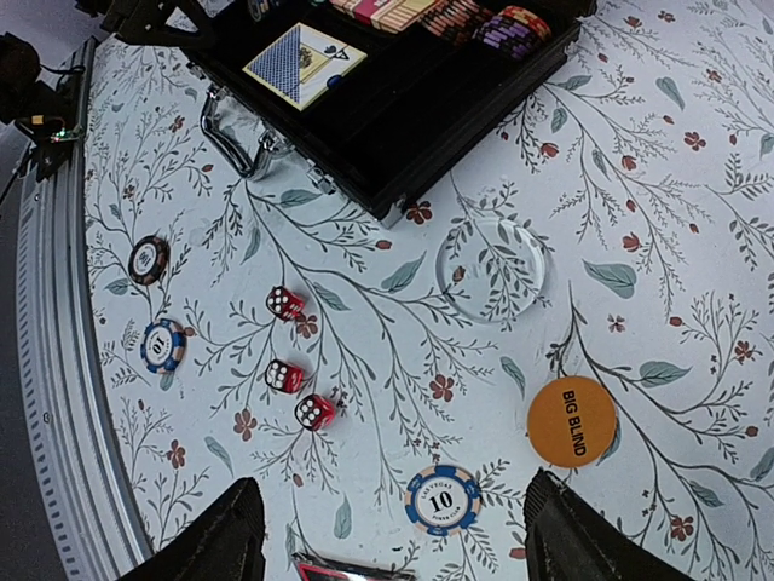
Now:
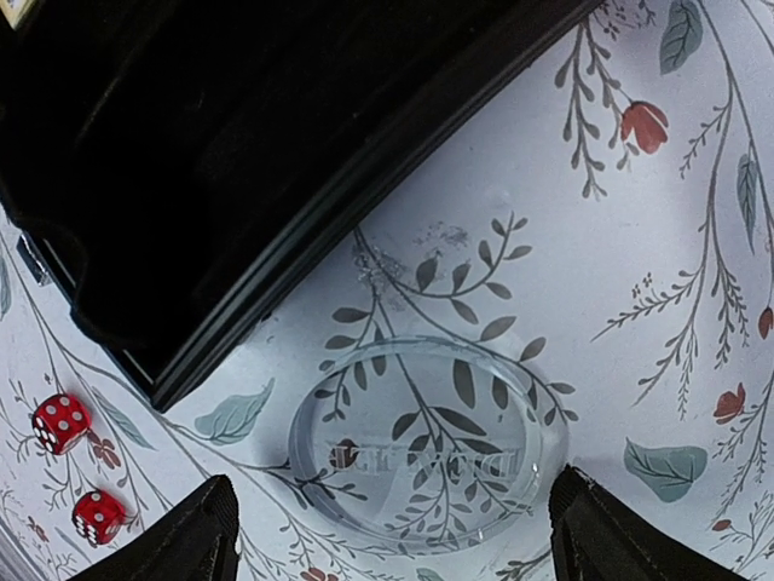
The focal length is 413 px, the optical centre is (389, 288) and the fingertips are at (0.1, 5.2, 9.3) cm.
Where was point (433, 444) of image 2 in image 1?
[495, 261]
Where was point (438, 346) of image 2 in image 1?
[491, 221]
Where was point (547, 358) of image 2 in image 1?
[534, 225]
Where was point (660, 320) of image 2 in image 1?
[576, 209]
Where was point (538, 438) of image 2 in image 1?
[539, 256]
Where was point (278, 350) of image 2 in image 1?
[428, 237]
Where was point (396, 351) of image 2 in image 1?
[476, 224]
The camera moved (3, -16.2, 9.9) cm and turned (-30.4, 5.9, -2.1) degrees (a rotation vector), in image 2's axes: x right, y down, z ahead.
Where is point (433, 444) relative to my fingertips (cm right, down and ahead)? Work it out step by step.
In image 1: (495, 261)
Lens distortion: small
Corrected for the turn = (495, 261) rotated by (30.4, -5.9, 2.1) degrees = (472, 16)
Parallax in y = 16 - 444 = -428 px
Pixels from centre = 16 - 288 = -272 px
Depth = (focal length * move down - pixels from centre * move ahead) / parallax = (413 * (-16.2) - (-272) * 9.9) / (-428) = (-6690.6 - (-2692.8)) / (-428) = -3997.8 / (-428) = 9.3 cm
Right of the camera: about 1.1 cm
Down from the camera: about 3.7 cm
Offset = (right, down, depth) - fingertips = (1.1, 3.7, 9.3) - (0.1, 5.2, 9.3) = (1.0, -1.5, 0.0) cm
Between the fingers? maybe
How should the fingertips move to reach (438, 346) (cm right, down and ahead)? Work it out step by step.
In image 1: (491, 221)
Lens distortion: small
Corrected for the turn = (491, 221) rotated by (30.4, -5.9, 2.1) degrees = (475, -44)
Parallax in y = -44 - 346 = -390 px
Pixels from centre = -44 - 288 = -332 px
Depth = (focal length * move down - pixels from centre * move ahead) / parallax = (413 * (-16.2) - (-332) * 9.9) / (-390) = (-6690.6 - (-3286.8)) / (-390) = -3403.8 / (-390) = 8.7 cm
Right of the camera = (x - centre x) * depth / focal length = (438 - 389) * 8.7 / 413 = 1.0 cm
Down from the camera = (y - centre y) * depth / focal length = (346 - 288) * 8.7 / 413 = 1.2 cm
Offset = (right, down, depth) - fingertips = (1.0, 1.2, 8.7) - (0.1, 5.2, 9.3) = (0.9, -4.0, -0.6) cm
Between the fingers? no
